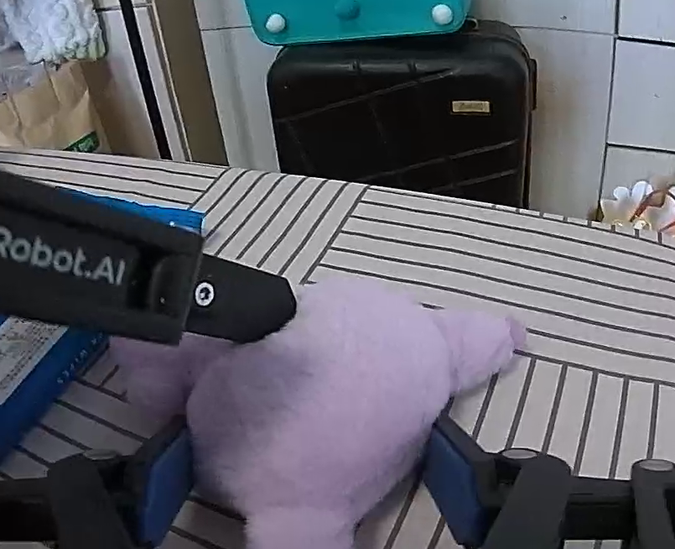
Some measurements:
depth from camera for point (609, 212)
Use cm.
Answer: 99.5
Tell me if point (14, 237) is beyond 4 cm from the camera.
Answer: yes
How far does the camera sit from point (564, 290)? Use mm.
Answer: 212
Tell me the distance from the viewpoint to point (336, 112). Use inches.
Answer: 32.1
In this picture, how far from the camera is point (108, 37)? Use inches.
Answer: 48.0
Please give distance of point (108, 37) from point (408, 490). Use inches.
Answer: 51.5
